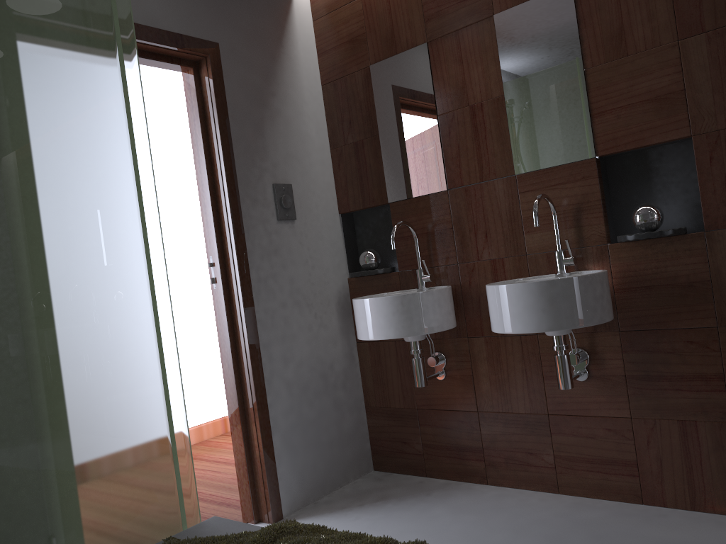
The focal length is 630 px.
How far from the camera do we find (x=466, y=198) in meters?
2.62

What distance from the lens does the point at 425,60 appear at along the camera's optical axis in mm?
2687

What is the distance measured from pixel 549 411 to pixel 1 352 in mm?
1956

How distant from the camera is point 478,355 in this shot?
2.65 m

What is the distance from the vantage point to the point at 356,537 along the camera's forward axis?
3.82 ft

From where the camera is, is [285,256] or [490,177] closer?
[490,177]

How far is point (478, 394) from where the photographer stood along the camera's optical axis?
2670 mm

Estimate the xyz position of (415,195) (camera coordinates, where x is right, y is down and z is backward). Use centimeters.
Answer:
(23, -34, -278)

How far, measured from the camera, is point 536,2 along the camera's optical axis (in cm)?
236

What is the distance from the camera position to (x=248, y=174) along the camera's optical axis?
2665mm

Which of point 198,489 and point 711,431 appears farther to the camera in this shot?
point 198,489

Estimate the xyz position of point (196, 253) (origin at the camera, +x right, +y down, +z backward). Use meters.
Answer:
(-1.14, -0.13, -4.31)

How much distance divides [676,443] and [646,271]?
60 centimetres

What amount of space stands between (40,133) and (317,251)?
1.73 metres

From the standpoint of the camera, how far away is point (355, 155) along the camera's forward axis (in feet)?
9.78

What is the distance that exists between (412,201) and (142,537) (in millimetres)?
1834

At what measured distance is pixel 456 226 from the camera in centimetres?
267

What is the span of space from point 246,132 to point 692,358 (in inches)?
75.7

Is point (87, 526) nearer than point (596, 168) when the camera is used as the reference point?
Yes

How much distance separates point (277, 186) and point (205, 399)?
204 centimetres

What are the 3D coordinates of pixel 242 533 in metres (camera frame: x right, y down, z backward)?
(-0.23, 0.50, -1.20)

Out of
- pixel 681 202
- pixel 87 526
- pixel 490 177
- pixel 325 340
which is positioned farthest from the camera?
pixel 325 340

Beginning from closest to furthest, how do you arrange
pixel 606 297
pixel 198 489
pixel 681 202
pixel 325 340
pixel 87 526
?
pixel 87 526 < pixel 606 297 < pixel 681 202 < pixel 325 340 < pixel 198 489
